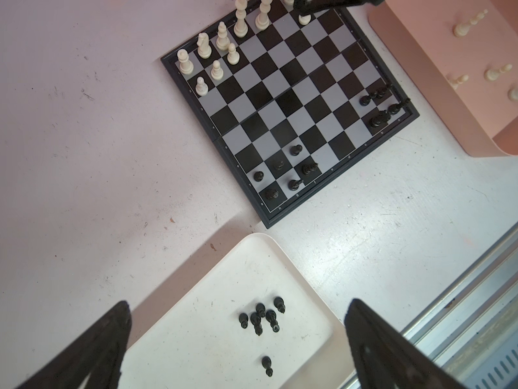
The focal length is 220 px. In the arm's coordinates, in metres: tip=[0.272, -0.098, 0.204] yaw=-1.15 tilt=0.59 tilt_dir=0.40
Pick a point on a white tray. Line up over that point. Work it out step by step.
White tray: at (197, 350)
Going straight down, the gripper lands at: (232, 251)
Offset right in the picture ≈ -0.046 m
Offset up in the picture ≈ -0.115 m
Picture right, in the arm's axes = (cos(yaw), sin(yaw)) = (cos(-1.15), sin(-1.15)) = (0.408, -0.913)
Picture up, in the arm's axes = (-sin(yaw), cos(yaw)) = (0.913, 0.408)
Move = offset right × picture right + offset up × picture up = -0.046 × (0.408, -0.913) + (-0.115) × (0.913, 0.408) = (-0.124, -0.005) m
Goal = tip + move = (0.272, -0.098) + (-0.124, -0.005) = (0.148, -0.103) m
Distance to move = √((-0.124)² + (-0.005)²) = 0.124 m
Lined up already (within 0.02 m)? 0.124 ≥ 0.02, so no
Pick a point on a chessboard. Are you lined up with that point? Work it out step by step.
Chessboard: at (283, 100)
Going straight down, the gripper lands at: (232, 251)
Offset right in the picture ≈ 0.068 m
Offset up in the picture ≈ 0.183 m
Picture right, in the arm's axes = (cos(yaw), sin(yaw)) = (cos(-1.15), sin(-1.15)) = (0.408, -0.913)
Picture up, in the arm's axes = (-sin(yaw), cos(yaw)) = (0.913, 0.408)
Move = offset right × picture right + offset up × picture up = 0.068 × (0.408, -0.913) + 0.183 × (0.913, 0.408) = (0.195, 0.013) m
Goal = tip + move = (0.272, -0.098) + (0.195, 0.013) = (0.467, -0.085) m
Distance to move = √(0.195² + 0.013²) = 0.195 m
Lined up (within 0.02 m)? 0.195 ≥ 0.02, so no
